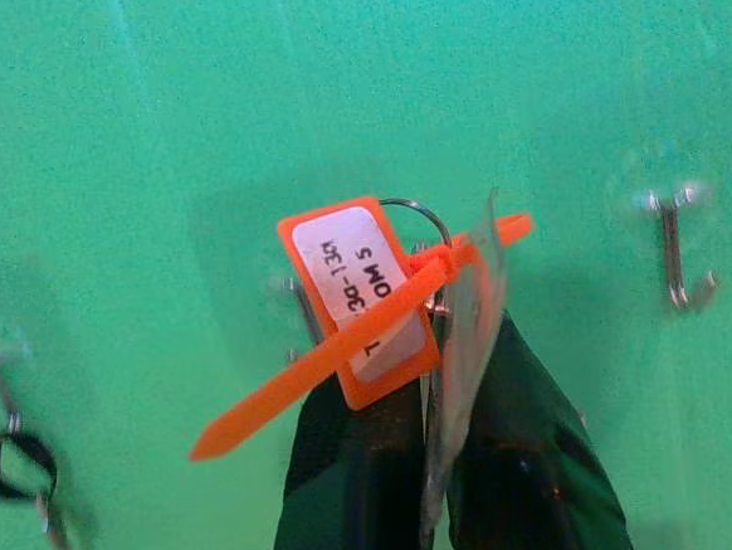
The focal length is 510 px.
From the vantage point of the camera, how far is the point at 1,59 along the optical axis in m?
0.138

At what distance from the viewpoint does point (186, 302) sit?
0.151m

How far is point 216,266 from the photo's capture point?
14.7 cm

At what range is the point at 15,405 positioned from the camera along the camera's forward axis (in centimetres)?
17.0

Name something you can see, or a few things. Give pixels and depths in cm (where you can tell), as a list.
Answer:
- orange tag [356,301]: 8.5 cm
- wire ring [425,213]

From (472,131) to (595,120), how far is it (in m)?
0.029

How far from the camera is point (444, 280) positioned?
8.7 cm

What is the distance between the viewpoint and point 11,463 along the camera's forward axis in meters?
0.172

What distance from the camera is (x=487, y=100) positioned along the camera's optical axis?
123mm

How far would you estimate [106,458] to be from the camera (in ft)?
0.561

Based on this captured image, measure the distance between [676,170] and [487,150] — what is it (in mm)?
45

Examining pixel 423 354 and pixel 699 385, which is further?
pixel 699 385

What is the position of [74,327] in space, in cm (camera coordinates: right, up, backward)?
(-8.9, -1.6, -15.9)

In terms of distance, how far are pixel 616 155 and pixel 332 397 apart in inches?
3.63

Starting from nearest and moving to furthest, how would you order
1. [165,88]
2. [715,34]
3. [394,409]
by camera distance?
[394,409] < [715,34] < [165,88]

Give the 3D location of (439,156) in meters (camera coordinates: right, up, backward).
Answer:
(0.018, 0.030, -0.128)

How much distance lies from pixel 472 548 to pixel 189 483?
0.128m
